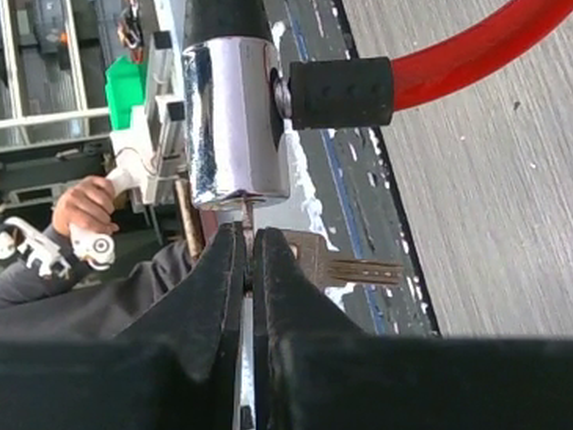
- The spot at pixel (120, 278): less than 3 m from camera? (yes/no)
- Yes.
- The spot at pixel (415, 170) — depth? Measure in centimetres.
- 32.1 cm from the camera.
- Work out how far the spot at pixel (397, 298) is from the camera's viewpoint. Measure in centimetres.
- Its depth is about 36.9 cm.
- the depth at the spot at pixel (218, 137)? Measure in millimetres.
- About 144 mm.
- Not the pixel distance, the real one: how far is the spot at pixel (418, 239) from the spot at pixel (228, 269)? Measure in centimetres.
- Close to 23.6 cm.
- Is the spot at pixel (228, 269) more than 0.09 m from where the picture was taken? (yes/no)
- Yes.
